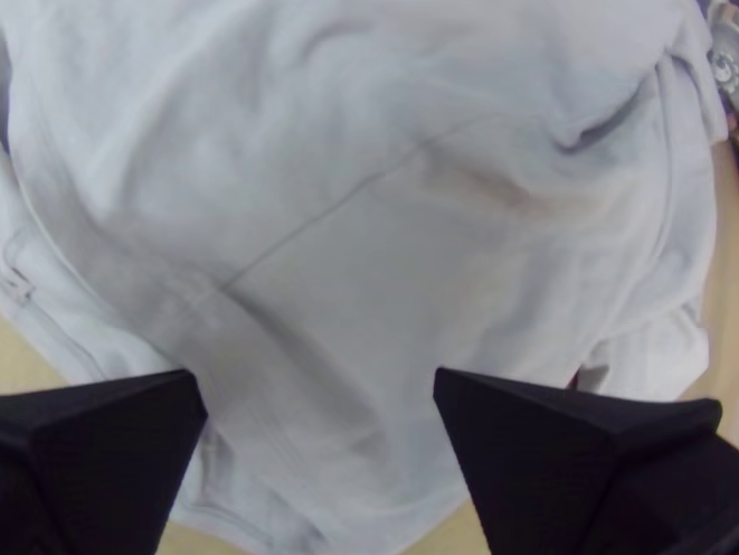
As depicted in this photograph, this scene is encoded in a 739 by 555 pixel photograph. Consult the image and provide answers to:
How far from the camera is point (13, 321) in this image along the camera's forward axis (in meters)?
0.118

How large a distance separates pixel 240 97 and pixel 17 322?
0.474 ft

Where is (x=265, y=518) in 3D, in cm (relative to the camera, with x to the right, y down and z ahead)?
(-5.0, 12.5, 16.6)

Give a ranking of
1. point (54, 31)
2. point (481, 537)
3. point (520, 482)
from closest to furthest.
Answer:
point (520, 482)
point (54, 31)
point (481, 537)

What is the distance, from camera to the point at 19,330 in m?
0.120

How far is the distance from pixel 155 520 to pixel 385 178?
5.88 inches

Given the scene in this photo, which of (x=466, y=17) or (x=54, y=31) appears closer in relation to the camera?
(x=54, y=31)

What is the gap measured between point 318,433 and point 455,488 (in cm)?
7.7

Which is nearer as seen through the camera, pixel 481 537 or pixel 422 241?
pixel 422 241

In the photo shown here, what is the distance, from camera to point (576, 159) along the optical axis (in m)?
0.182

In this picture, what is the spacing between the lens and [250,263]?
149 mm

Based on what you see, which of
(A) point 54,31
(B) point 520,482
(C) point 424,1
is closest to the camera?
(B) point 520,482

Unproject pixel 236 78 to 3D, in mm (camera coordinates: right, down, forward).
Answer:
(-54, -84, 140)

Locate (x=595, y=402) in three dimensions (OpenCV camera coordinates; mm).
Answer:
(44, 23, 63)

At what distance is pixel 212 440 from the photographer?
0.154 m

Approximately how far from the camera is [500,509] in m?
0.075

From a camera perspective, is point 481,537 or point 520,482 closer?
point 520,482

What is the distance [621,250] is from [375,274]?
0.416 ft

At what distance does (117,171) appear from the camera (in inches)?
5.09

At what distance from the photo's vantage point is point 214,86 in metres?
0.138

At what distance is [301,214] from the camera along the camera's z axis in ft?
0.507

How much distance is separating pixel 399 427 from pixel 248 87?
0.537 ft

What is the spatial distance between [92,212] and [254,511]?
0.533ft
